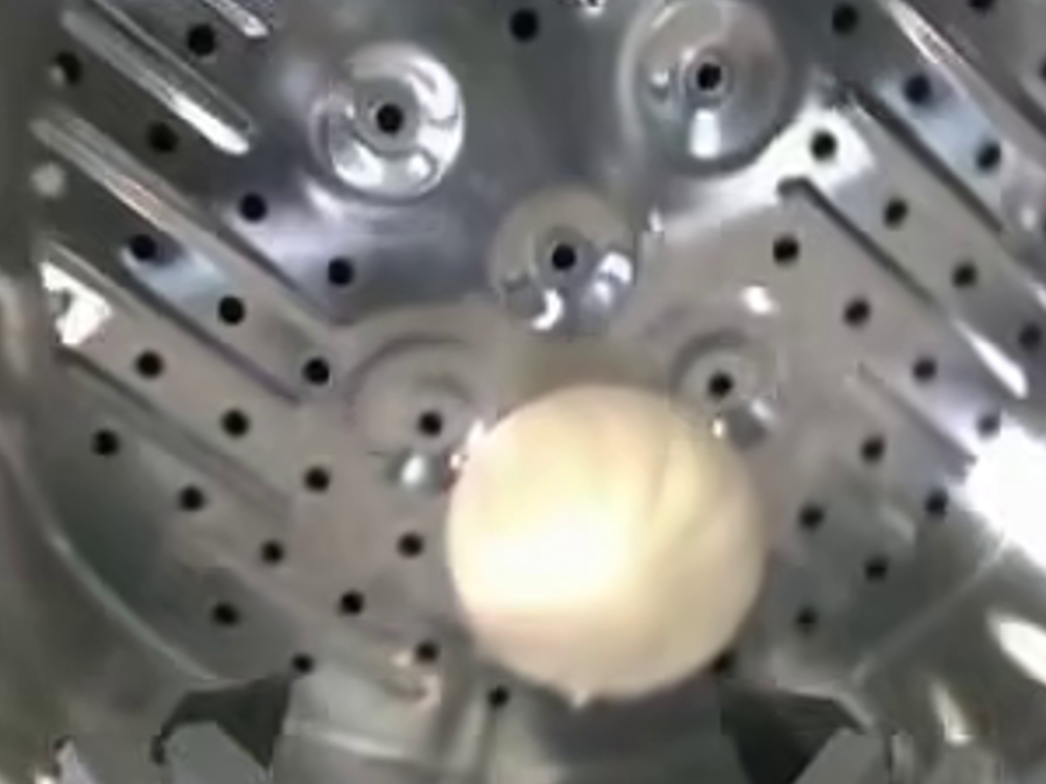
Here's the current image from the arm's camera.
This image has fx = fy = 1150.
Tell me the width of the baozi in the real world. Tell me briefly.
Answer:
Around 7.3 centimetres, I'd say.
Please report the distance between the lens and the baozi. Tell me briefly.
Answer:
Roughly 24.9 centimetres from the viewpoint.
